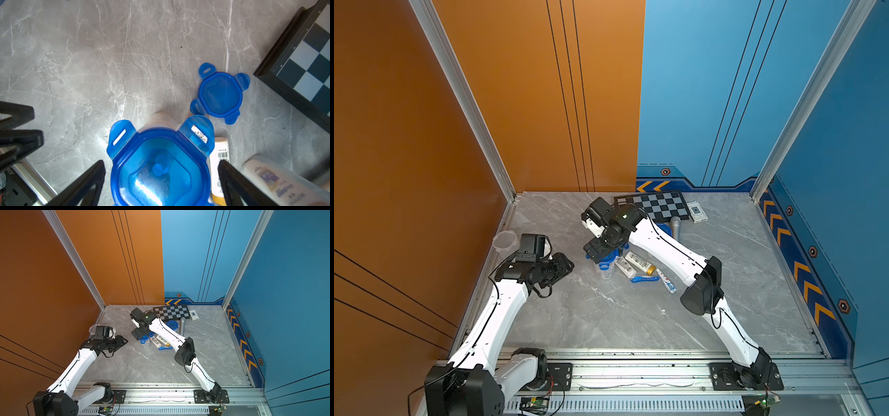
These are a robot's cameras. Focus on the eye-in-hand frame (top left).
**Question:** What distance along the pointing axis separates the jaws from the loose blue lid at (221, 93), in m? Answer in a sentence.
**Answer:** In the pointing direction, the distance still to close between the jaws and the loose blue lid at (221, 93) is 0.151 meters.

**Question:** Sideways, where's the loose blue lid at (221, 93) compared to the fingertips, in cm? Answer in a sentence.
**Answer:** The left-right offset of the loose blue lid at (221, 93) with respect to the end effector is 11.8 centimeters to the right.

